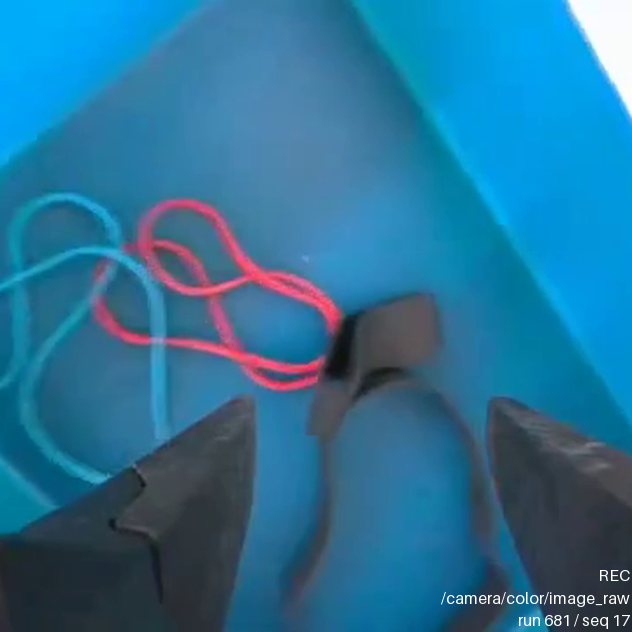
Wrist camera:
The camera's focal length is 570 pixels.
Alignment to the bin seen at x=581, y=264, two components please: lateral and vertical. Shift it 0.067 m to the right and 0.014 m up.
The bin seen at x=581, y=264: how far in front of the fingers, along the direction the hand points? 0.068 m along the approach axis.
